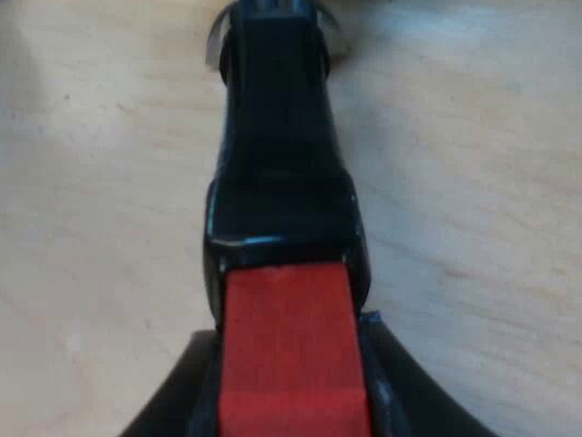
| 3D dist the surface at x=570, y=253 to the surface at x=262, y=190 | 0.11 m |
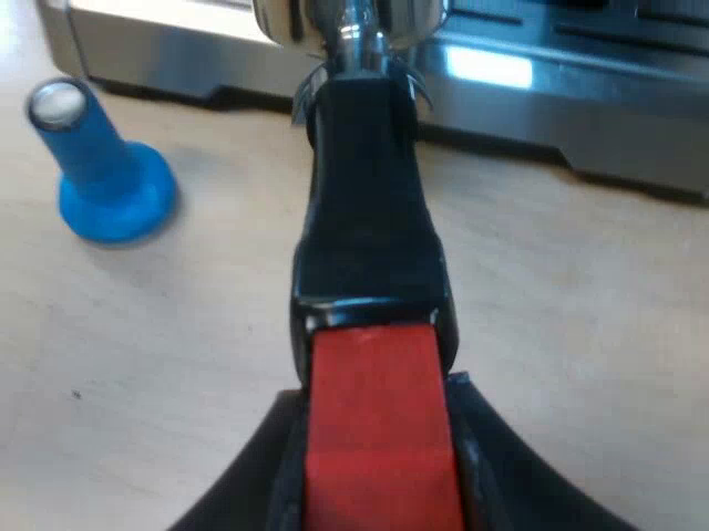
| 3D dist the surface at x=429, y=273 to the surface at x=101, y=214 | 0.22 m |
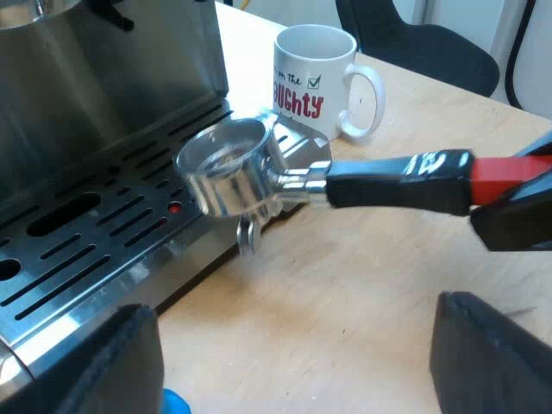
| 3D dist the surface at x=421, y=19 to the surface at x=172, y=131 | 1.15 m |
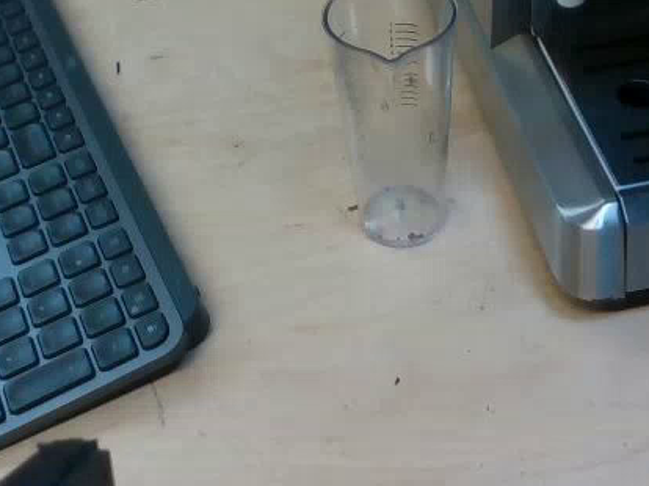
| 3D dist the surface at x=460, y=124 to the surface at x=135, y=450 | 0.24 m |
